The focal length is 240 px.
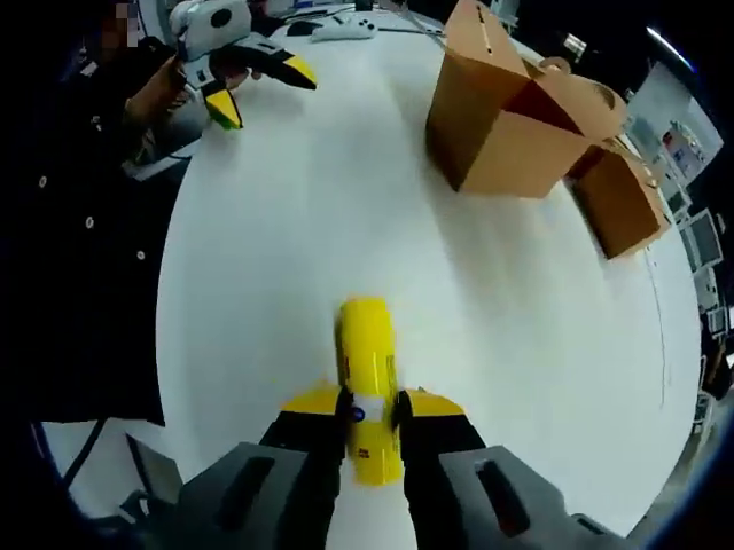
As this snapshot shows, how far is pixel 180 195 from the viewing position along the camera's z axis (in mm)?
161

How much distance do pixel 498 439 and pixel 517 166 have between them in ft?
0.61

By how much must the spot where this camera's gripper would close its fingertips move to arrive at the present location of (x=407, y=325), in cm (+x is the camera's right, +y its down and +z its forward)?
(0.9, -2.6, 0.9)

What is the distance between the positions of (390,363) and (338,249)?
7.8cm

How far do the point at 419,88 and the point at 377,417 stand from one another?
328mm

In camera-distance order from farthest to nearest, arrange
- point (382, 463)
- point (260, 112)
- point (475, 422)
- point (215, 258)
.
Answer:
point (260, 112), point (215, 258), point (475, 422), point (382, 463)

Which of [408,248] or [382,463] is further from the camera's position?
[408,248]

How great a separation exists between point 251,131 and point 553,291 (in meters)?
0.31

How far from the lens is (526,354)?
0.437 ft

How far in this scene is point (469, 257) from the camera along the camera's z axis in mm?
154

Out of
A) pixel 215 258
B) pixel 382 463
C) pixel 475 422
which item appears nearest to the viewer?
pixel 382 463

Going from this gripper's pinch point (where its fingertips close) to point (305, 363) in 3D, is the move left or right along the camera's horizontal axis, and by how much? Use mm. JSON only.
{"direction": "left", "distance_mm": 50}

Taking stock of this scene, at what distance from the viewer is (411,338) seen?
0.14 m

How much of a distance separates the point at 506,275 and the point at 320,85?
0.29m

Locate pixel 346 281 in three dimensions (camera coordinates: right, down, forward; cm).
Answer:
(-1.6, 0.3, 14.4)

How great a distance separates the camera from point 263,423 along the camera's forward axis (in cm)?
11.3

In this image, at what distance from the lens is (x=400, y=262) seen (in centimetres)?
14.9

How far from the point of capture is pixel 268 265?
14.5 centimetres

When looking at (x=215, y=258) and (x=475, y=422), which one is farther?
(x=215, y=258)

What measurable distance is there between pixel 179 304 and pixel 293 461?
0.15 m

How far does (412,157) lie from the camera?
0.18 m

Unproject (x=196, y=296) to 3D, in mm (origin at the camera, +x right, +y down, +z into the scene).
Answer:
(-122, 14, 134)

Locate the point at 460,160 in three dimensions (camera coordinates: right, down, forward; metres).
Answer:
(0.062, -0.082, 0.150)

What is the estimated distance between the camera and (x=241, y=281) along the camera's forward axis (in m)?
0.14

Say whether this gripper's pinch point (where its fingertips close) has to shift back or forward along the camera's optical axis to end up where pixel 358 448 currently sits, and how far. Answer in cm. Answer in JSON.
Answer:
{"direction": "back", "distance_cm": 3.2}

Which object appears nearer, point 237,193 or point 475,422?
point 475,422

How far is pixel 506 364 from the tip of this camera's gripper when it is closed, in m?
0.07
